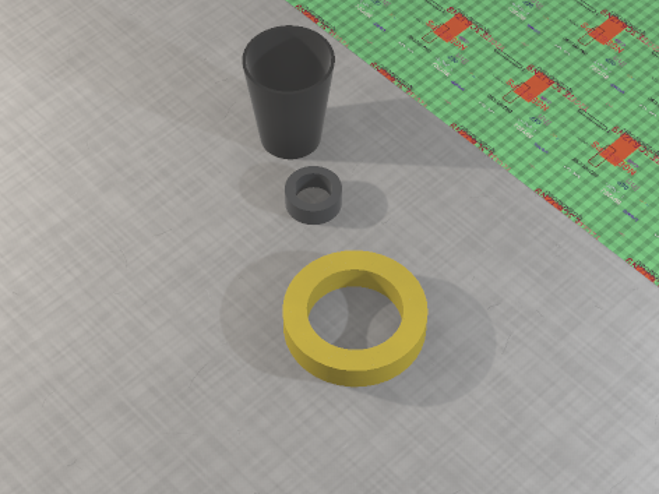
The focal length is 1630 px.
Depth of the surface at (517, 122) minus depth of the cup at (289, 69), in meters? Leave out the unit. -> 0.84
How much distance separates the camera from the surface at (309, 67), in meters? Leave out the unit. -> 1.38
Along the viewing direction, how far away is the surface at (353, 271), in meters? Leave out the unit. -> 1.30
